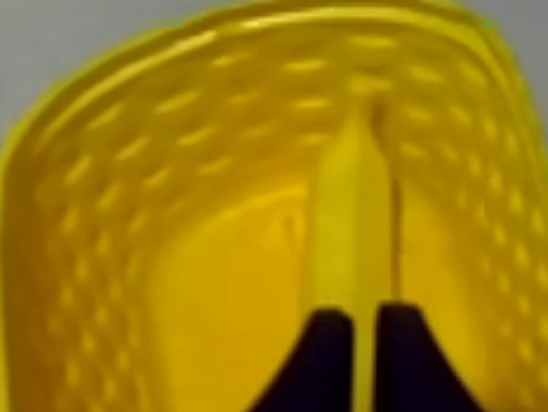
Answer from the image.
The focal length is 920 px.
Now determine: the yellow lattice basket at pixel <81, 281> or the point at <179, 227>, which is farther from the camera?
Looks like the point at <179, 227>.

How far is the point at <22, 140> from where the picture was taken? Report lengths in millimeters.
Its depth is about 296mm.

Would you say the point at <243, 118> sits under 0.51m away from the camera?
Yes.

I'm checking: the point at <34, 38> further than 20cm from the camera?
Yes.

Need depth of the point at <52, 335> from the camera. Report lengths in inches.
11.9in or so.

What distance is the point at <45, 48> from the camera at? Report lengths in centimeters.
About 45.7cm from the camera.

